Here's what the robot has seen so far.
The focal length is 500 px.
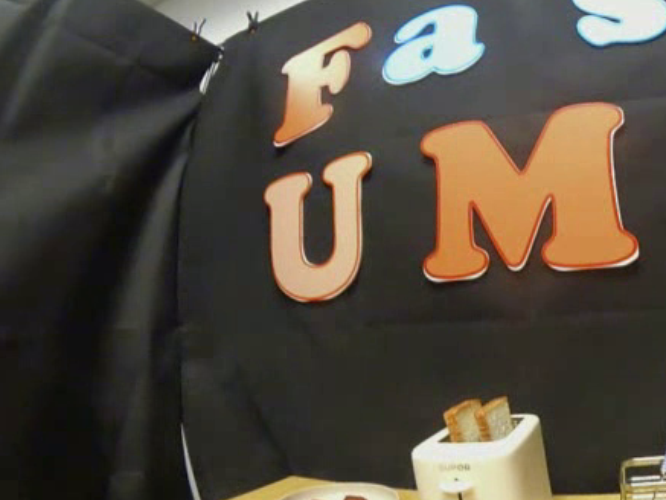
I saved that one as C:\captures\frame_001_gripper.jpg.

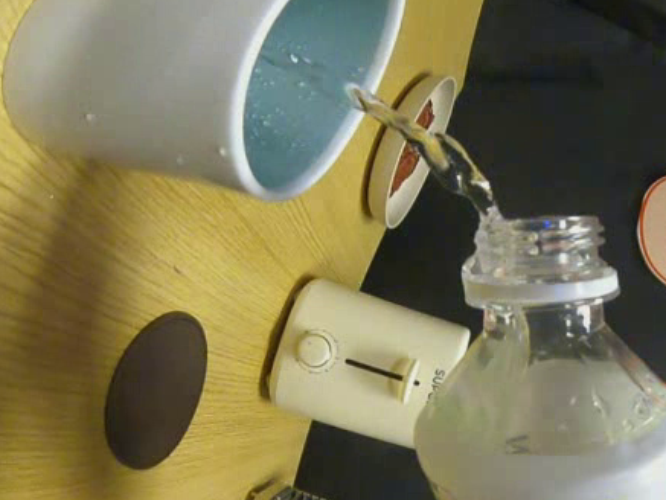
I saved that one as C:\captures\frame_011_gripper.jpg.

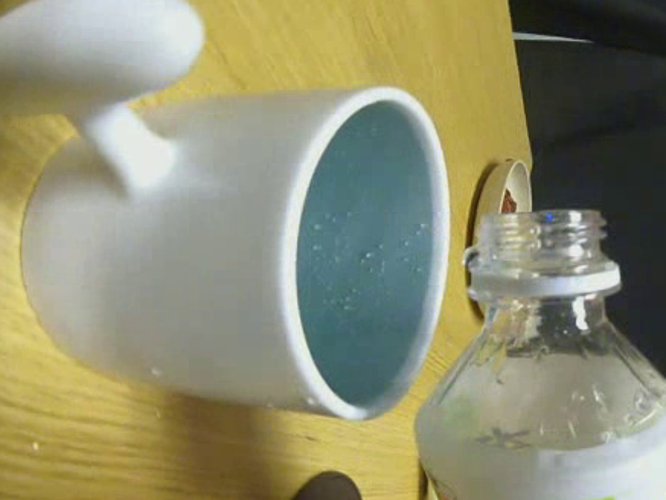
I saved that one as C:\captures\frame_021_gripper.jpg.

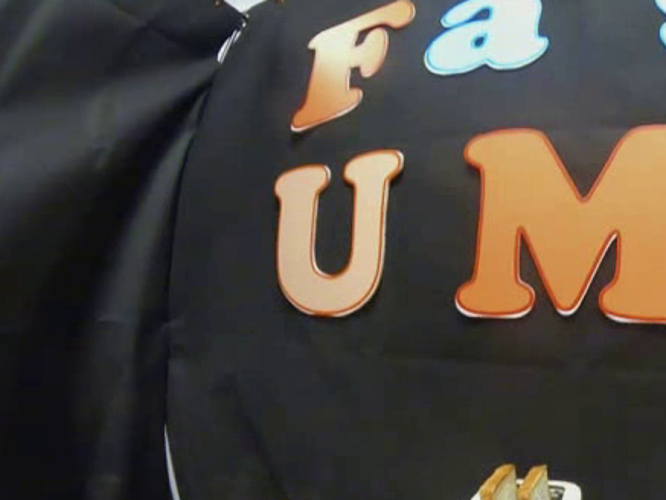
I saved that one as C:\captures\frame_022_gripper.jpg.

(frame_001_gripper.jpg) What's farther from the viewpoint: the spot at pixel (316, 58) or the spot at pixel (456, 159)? The spot at pixel (316, 58)
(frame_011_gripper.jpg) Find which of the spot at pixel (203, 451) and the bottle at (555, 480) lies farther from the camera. The spot at pixel (203, 451)
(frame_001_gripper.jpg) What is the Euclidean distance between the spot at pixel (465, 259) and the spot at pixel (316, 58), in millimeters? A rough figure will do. Approximately 824 mm
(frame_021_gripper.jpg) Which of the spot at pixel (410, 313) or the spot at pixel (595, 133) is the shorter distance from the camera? The spot at pixel (410, 313)
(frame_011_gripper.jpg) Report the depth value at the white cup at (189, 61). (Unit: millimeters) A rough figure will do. Approximately 69 mm
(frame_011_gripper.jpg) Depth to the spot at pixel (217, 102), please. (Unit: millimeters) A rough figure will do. Approximately 70 mm
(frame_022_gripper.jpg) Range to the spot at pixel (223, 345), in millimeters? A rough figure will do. Approximately 1060 mm
